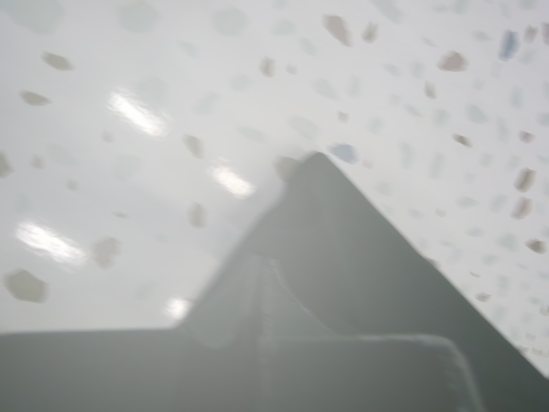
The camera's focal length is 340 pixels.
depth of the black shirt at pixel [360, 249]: 9.0 inches.
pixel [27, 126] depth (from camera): 6.1 inches.
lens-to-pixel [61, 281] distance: 6.6 inches.
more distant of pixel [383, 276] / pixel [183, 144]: Pixel [383, 276].
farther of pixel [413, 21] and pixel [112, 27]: Pixel [413, 21].
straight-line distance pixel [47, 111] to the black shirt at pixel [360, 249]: 7.7 inches.
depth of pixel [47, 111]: 6.1 inches.
